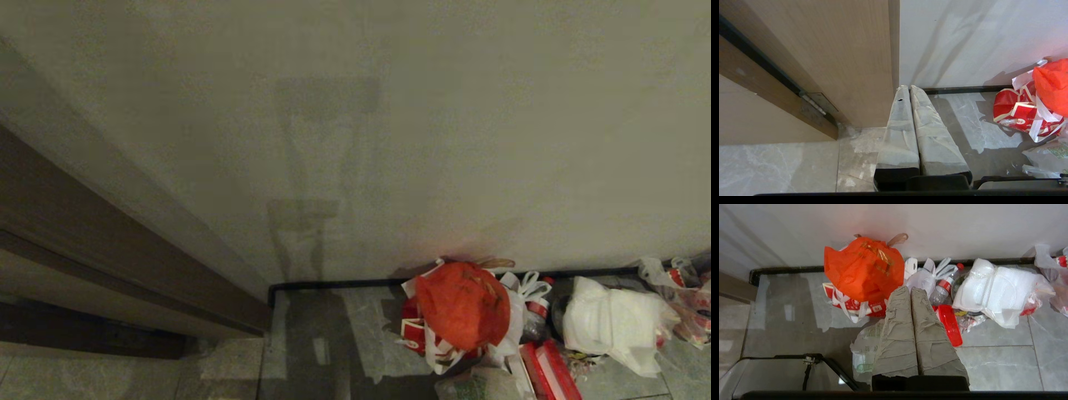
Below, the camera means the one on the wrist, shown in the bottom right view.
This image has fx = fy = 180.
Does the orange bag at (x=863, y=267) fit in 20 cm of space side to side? no
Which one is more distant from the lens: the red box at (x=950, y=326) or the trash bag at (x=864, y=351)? red box
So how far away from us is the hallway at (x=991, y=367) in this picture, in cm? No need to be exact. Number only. 69
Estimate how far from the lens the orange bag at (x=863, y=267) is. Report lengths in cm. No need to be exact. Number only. 50
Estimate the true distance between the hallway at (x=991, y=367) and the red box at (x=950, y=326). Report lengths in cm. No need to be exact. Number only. 23
